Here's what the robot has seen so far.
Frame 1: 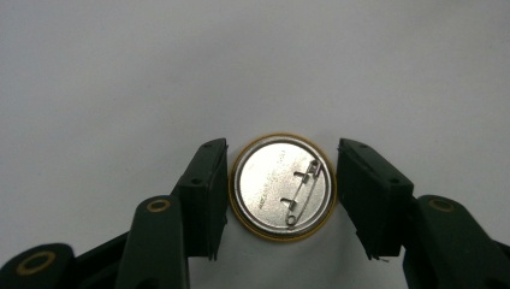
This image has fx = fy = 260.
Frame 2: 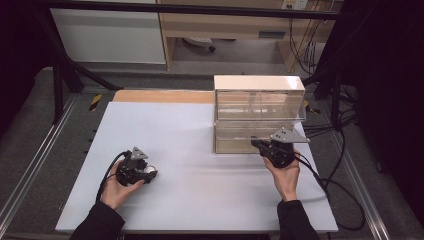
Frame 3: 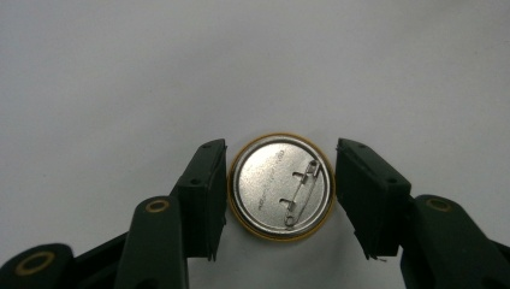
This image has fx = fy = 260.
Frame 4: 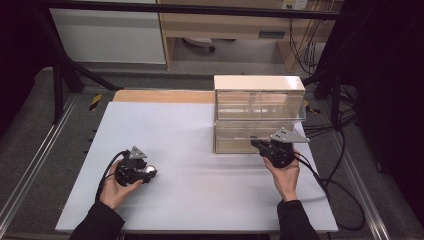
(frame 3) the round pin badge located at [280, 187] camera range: 93 millimetres.
